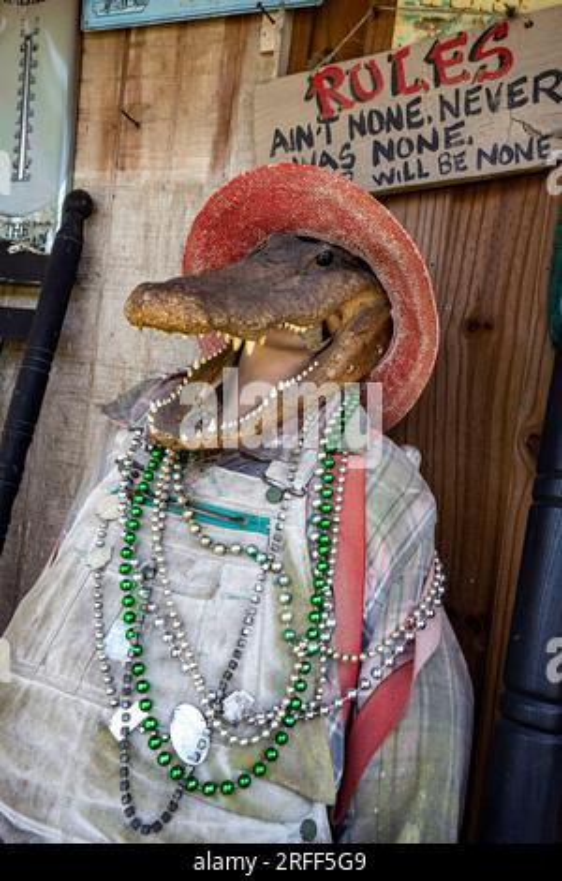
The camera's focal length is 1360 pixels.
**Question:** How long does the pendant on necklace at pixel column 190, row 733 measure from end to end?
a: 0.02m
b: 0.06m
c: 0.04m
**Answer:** b: 0.06m

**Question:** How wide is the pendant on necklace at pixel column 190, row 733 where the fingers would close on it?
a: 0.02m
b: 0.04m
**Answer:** b: 0.04m

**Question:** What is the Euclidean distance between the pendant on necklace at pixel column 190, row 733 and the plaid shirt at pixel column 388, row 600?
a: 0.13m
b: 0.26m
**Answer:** b: 0.26m

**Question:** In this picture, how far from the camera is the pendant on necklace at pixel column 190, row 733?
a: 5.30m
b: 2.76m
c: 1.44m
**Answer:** c: 1.44m

